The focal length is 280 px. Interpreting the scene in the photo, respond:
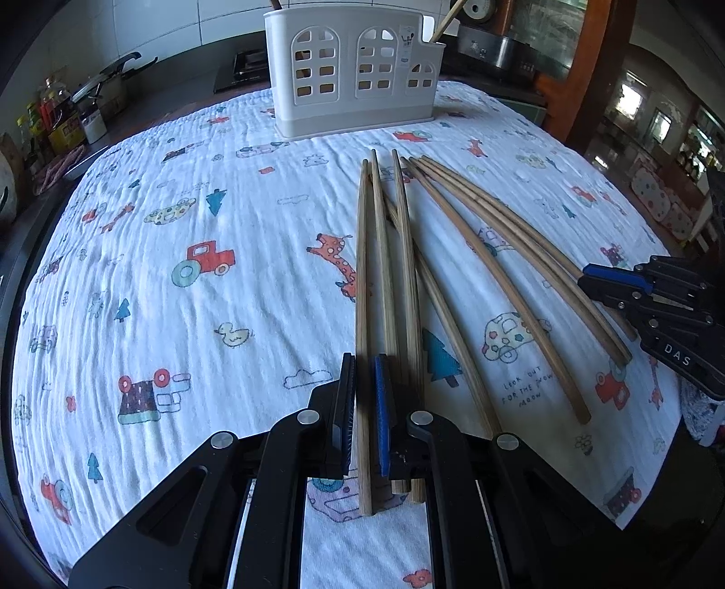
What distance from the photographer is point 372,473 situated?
100mm

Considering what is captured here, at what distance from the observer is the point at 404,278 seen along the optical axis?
0.506ft

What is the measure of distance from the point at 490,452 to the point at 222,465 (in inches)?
2.91

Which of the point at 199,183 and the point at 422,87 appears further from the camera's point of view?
the point at 422,87

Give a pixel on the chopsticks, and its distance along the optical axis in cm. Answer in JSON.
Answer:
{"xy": [385, 281], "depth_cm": 15.1}

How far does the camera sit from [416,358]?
129 millimetres

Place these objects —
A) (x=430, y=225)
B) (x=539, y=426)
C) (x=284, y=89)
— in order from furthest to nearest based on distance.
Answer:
(x=284, y=89) → (x=430, y=225) → (x=539, y=426)

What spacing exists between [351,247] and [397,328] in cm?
5.9

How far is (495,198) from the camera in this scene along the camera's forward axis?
0.683 ft

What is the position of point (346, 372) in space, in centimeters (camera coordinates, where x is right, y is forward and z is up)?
(-0.7, 10.6, -3.1)

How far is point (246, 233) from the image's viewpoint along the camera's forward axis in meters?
0.17

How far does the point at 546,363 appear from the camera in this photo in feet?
0.42

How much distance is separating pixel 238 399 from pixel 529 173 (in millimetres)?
324

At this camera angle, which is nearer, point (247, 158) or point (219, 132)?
point (247, 158)

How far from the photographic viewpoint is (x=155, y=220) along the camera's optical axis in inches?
7.01

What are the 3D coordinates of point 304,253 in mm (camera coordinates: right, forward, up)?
(-37, 163, 24)

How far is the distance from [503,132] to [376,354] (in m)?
0.36

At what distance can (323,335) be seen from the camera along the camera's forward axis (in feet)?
0.44
